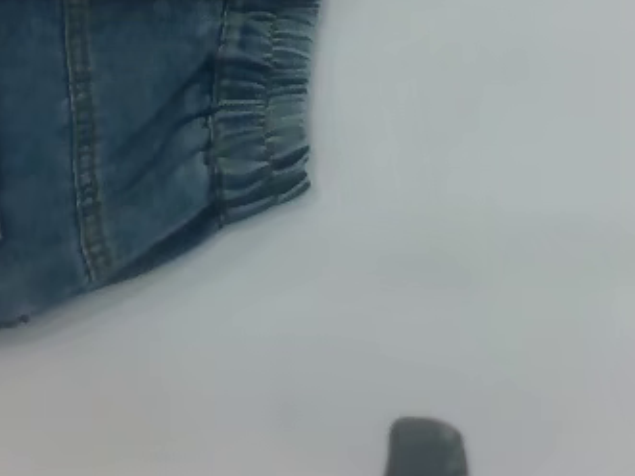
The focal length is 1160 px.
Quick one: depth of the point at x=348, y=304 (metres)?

Approximately 0.464 metres

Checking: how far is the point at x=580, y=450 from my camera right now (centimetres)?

Approximately 43.5 centimetres

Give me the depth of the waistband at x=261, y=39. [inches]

Approximately 20.4 inches

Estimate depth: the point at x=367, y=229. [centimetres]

Approximately 48.1 centimetres

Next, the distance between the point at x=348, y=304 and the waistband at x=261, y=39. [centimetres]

Approximately 13.2 centimetres

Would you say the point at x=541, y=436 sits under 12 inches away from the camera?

No

